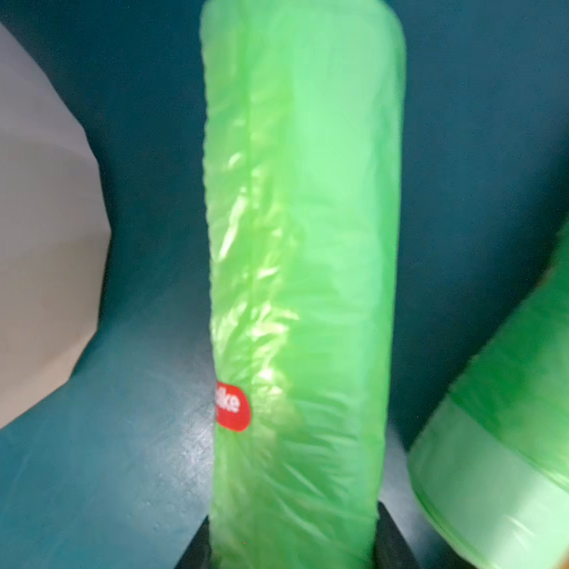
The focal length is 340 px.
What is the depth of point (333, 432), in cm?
6.6
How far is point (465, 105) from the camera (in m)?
0.114
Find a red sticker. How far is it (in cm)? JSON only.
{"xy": [232, 399], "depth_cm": 6.8}
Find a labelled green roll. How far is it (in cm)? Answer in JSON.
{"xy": [302, 61], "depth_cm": 5.9}
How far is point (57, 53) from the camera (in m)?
0.131
